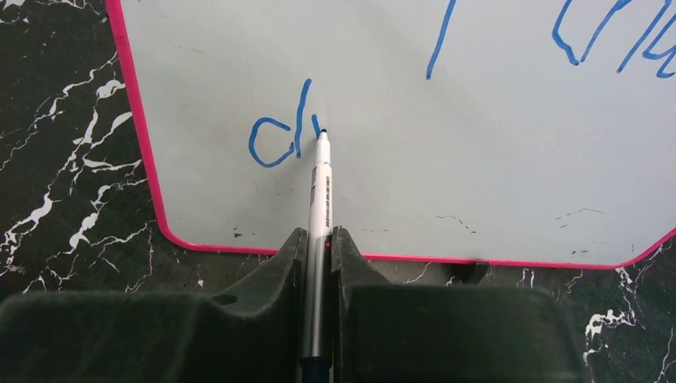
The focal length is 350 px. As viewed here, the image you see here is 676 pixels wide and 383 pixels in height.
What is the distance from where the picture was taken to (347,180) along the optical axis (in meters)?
0.226

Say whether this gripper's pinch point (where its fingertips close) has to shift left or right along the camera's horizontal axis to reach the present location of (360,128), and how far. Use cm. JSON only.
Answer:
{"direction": "right", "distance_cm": 2.0}

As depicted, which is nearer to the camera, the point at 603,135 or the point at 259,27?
the point at 259,27

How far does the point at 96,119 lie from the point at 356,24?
0.785ft

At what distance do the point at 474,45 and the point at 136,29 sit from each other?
158 millimetres

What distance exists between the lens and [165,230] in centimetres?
24.2

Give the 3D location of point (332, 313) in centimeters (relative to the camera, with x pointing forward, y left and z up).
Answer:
(10.5, 0.2, -3.6)

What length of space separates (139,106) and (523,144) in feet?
0.731

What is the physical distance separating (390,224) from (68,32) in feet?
1.016

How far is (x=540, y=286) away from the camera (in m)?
0.338

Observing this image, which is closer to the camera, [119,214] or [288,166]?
[288,166]

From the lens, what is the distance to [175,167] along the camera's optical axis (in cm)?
20.7

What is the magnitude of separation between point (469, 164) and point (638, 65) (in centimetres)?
9.9

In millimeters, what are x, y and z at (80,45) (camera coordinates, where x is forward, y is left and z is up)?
(286, 217, 126)

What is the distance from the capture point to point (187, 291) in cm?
27.1

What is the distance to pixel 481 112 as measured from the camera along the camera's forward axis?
197mm

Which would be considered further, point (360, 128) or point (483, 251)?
point (483, 251)

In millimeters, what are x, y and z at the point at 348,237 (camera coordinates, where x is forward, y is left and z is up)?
(133, -4, -16)

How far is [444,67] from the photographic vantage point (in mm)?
176

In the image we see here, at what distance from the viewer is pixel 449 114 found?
19.6 cm

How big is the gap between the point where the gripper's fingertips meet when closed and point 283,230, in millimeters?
109

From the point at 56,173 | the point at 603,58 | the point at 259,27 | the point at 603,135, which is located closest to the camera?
the point at 259,27

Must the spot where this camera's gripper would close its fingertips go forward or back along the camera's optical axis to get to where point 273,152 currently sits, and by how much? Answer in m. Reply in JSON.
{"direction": "forward", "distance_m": 0.056}

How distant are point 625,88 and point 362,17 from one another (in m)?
0.156

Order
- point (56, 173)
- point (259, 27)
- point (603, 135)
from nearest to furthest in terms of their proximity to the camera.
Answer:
point (259, 27) < point (603, 135) < point (56, 173)

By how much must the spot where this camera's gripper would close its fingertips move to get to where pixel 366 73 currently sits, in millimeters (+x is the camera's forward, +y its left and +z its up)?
(26, -22, 80)

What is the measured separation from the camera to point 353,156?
21.2 centimetres
